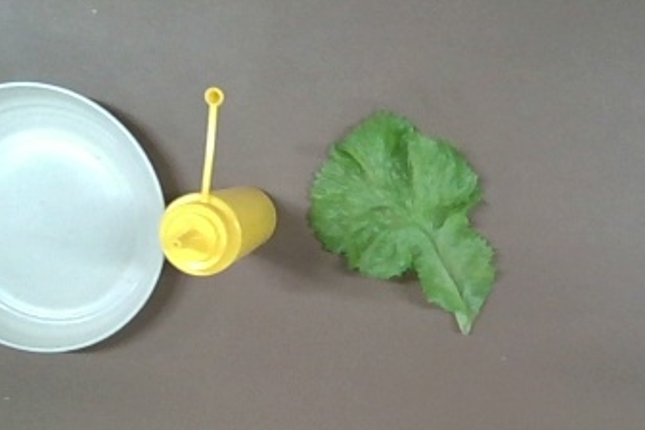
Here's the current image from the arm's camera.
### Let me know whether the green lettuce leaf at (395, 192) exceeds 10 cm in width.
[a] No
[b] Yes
b

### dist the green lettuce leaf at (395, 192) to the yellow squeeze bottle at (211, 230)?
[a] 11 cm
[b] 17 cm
b

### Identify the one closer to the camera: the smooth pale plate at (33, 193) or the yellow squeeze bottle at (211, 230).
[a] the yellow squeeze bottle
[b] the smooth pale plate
a

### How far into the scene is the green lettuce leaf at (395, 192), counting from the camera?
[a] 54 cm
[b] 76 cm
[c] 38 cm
a

